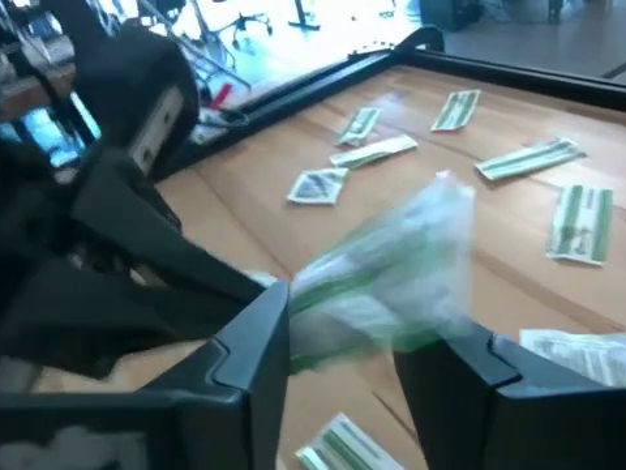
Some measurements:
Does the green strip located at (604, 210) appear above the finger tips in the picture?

yes

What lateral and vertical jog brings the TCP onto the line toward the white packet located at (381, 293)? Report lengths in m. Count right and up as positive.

0.005, 0.013

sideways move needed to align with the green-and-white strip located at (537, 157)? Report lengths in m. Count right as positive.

0.195

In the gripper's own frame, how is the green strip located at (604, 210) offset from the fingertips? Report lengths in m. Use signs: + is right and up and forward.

0.206, -0.038, 0.199

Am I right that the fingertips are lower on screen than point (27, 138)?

yes

